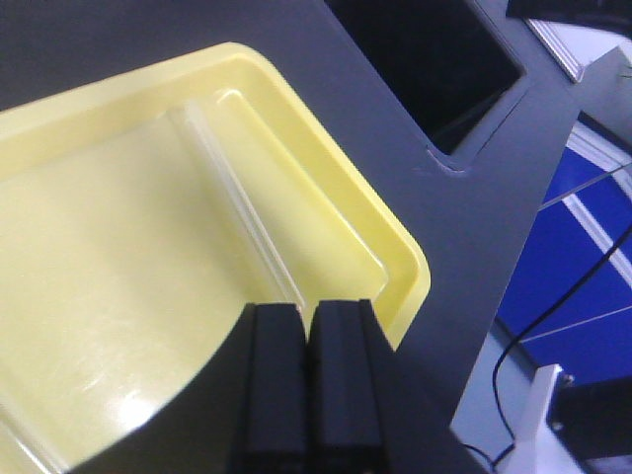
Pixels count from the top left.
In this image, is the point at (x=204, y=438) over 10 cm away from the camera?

Nope

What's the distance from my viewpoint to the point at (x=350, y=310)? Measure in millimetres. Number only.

120

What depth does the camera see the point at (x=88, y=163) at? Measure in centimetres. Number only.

31.3

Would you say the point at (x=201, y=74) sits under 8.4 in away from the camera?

Nope

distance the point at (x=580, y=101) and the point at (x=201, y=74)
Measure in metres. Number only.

0.989

